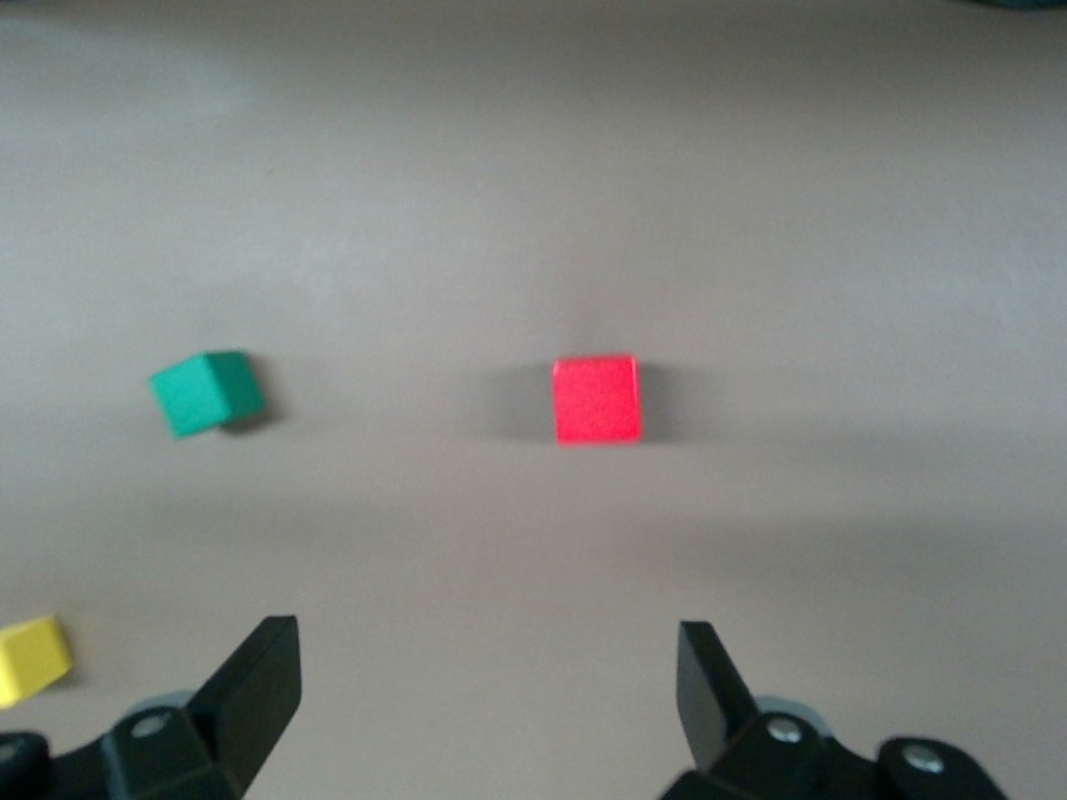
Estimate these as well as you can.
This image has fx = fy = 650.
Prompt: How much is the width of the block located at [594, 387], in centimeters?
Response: 5.6 centimeters.

